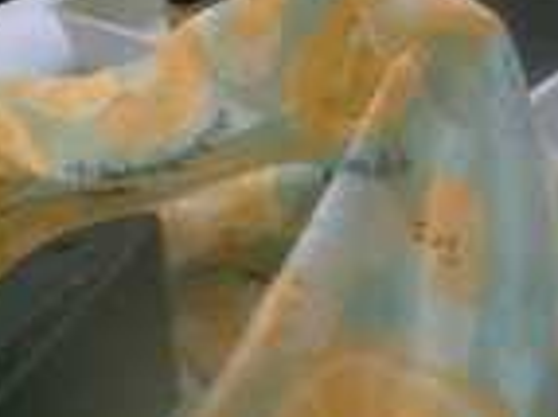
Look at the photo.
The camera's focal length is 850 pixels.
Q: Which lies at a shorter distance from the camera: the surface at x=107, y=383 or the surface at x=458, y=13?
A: the surface at x=107, y=383
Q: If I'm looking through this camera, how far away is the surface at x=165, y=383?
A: 94 mm
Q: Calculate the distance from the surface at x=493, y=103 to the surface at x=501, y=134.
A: 6 mm
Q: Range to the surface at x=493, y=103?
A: 150 mm
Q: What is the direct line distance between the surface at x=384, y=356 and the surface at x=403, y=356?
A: 3 mm
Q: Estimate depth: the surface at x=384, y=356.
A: 133 mm
